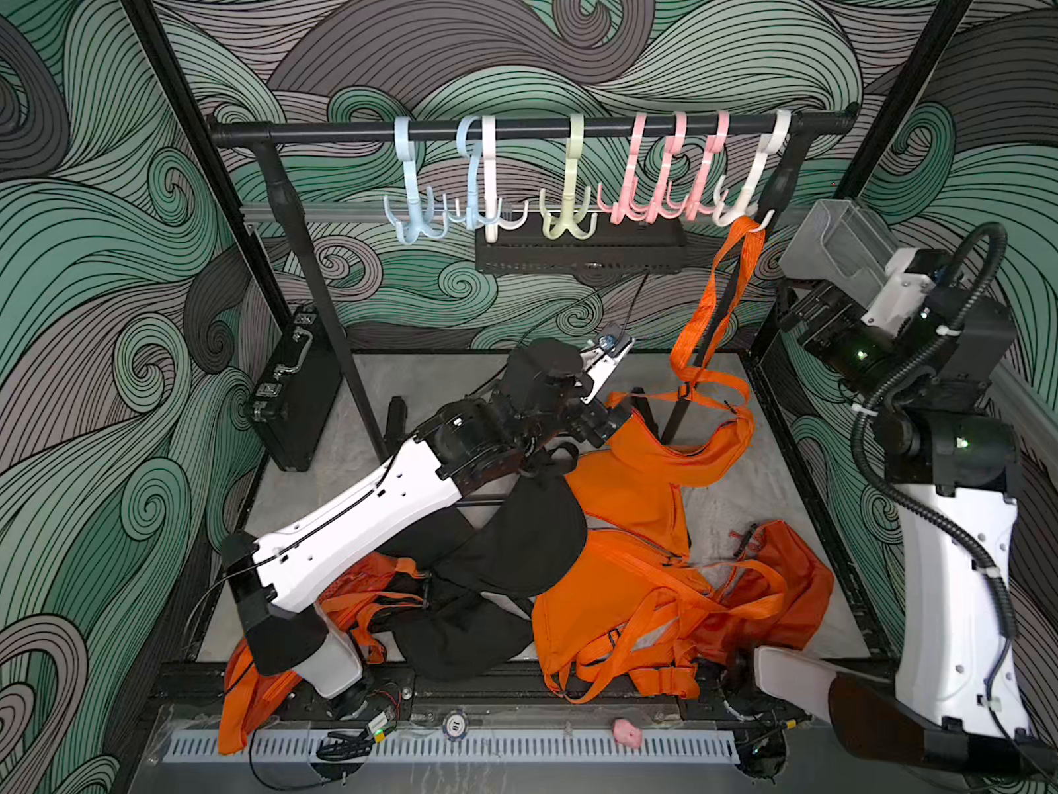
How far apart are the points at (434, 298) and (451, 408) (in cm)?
75.2
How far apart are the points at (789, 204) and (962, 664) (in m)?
0.478
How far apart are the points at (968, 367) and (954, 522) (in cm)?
12.9
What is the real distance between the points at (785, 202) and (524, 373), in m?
0.396
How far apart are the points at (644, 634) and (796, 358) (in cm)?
73.5
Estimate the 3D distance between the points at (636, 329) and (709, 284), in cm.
63.6
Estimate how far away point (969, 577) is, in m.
0.371
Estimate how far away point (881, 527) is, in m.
0.877
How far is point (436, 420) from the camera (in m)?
0.468
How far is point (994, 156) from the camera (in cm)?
67.7
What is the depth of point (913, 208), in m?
0.809
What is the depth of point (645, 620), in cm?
81.6
